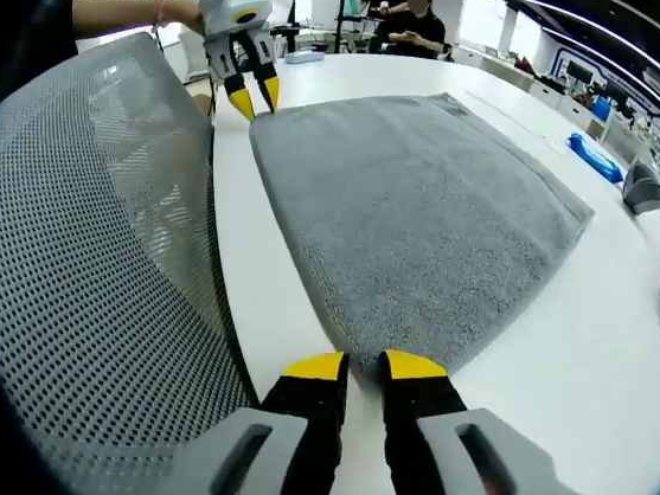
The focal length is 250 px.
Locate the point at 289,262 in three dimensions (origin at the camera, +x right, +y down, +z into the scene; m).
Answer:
(-0.027, 0.010, 0.167)

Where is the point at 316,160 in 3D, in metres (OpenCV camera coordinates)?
(-0.014, -0.085, 0.236)

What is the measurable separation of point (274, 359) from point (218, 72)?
0.305m

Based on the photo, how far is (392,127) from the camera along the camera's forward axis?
0.286 meters

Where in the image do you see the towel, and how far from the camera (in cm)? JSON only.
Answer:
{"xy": [415, 203], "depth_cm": 19.8}

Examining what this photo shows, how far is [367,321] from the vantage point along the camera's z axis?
0.458ft

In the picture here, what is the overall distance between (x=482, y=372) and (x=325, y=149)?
24.2 centimetres

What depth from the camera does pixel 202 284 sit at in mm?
158

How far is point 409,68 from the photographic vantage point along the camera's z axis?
577mm

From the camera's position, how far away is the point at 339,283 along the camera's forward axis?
155 mm

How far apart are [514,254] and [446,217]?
6.8 cm

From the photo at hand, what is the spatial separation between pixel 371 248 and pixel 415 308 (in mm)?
52

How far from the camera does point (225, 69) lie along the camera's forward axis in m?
0.227

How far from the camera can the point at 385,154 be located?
9.59 inches

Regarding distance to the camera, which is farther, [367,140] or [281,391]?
[367,140]

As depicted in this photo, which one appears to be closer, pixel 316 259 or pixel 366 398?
pixel 366 398

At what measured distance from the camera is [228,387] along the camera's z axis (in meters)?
0.121

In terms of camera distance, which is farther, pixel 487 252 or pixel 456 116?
pixel 456 116
